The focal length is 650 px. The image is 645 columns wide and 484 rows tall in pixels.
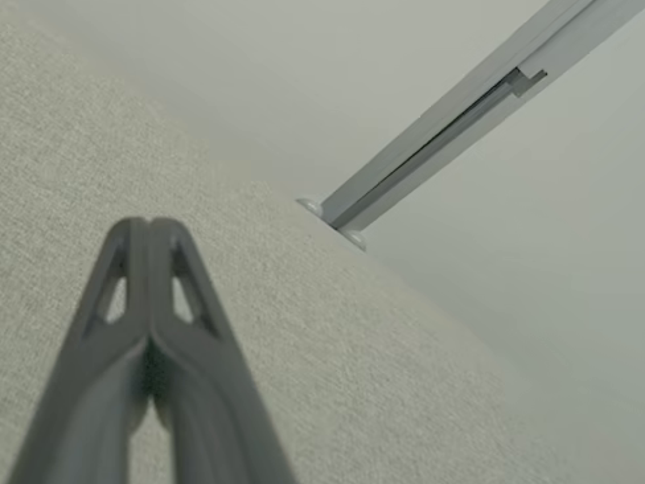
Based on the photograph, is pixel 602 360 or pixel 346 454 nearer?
pixel 346 454

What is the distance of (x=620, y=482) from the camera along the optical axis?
52.7 cm

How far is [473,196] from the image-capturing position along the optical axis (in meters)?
0.777

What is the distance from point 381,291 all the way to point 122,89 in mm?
216

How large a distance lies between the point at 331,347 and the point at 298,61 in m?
0.406

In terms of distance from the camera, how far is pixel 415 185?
0.767 meters

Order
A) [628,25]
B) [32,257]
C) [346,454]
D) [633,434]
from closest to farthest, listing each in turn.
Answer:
1. [32,257]
2. [346,454]
3. [628,25]
4. [633,434]

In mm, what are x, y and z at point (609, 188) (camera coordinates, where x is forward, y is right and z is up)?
(773, 300, 60)

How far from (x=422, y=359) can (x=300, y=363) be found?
0.125 meters

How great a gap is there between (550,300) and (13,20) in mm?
709

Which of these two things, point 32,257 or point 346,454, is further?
point 346,454

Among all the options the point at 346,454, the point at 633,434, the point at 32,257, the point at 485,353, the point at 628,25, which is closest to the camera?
the point at 32,257

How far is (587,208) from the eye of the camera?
2.581ft

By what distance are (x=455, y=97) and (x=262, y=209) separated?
369 mm

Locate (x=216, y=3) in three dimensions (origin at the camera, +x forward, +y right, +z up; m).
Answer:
(0.630, -0.104, 0.240)

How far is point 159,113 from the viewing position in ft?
1.309

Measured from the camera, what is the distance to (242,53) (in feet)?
2.178

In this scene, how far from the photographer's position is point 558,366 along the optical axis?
0.926 m

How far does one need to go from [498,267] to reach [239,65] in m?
0.394

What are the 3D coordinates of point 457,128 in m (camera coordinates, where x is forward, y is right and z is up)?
(0.731, 0.140, 0.122)

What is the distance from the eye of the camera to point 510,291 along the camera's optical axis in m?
0.855

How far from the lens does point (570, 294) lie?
858mm
